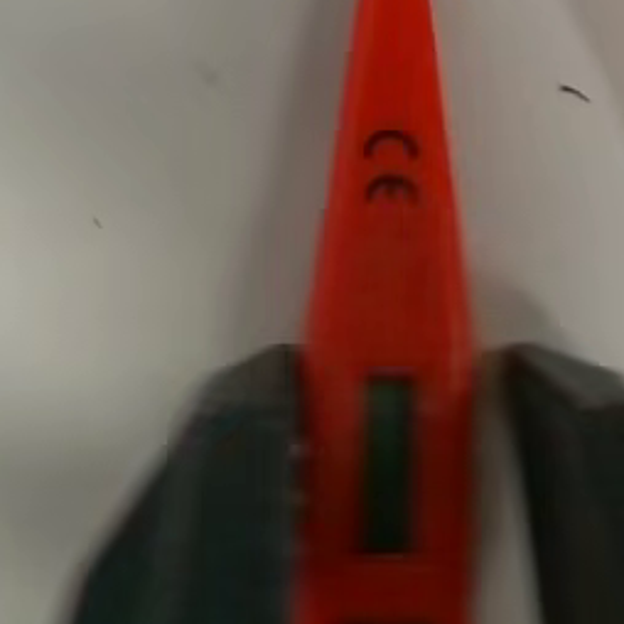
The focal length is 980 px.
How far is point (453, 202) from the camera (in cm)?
9.7
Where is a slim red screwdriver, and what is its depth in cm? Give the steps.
Pixel: (384, 327)
Endpoints: (308, 326), (472, 332)
Apparent size = sqrt((472 - 308)^2 + (332 - 326)^2) = 164 px
Actual size: about 1.6 cm
Distance from the camera = focal length * actual size / apparent size = 980 * 1.6 / 164 = 9.6 cm
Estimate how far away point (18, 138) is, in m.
0.110
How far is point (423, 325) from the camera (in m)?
0.092
